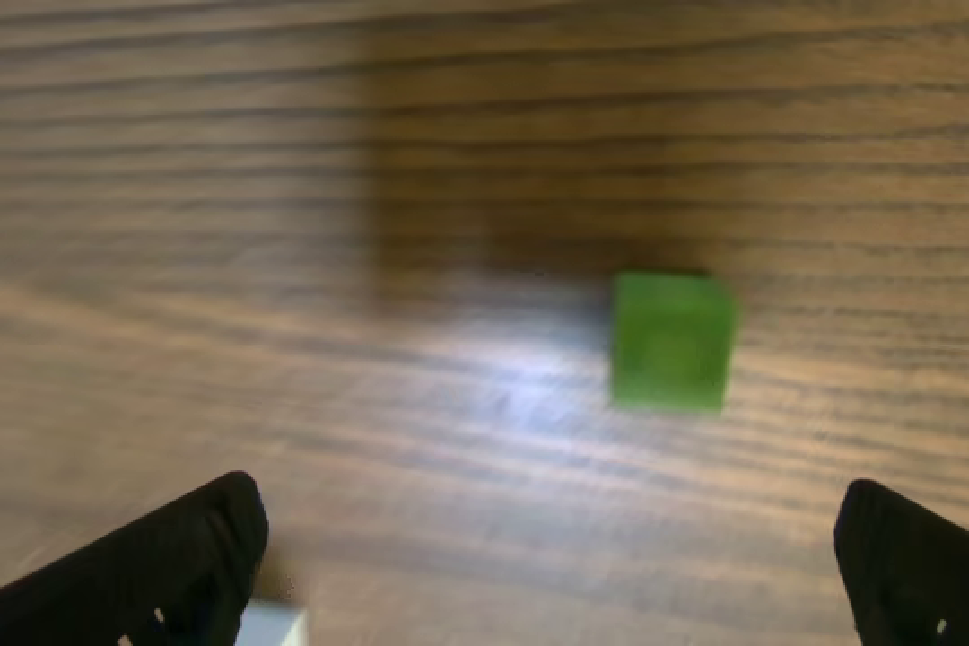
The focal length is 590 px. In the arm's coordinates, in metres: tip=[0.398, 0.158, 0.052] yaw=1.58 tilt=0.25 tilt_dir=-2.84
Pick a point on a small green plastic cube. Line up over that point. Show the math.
Small green plastic cube: at (679, 316)
Where the gripper would land: (568, 374)
Gap right in the image ≈ 0.026 m
Gap up in the image ≈ 0.023 m
Image right, in the arm's axes = (cos(yaw), sin(yaw)) = (cos(1.58), sin(1.58)) = (-0.009, 1.000)
Image up, in the arm's axes = (-sin(yaw), cos(yaw)) = (-1.000, -0.009)
Move = gap right × image right + gap up × image up = 0.026 × (-0.009, 1.000) + 0.023 × (-1.000, -0.009) = (-0.023, 0.026) m
Target = tip + move = (0.398, 0.158) + (-0.023, 0.026) = (0.375, 0.184) m
Length of the move = √((-0.023)² + 0.026²) = 0.035 m
Lined up before moving (within 0.02 m)? 0.035 ≥ 0.02, so no
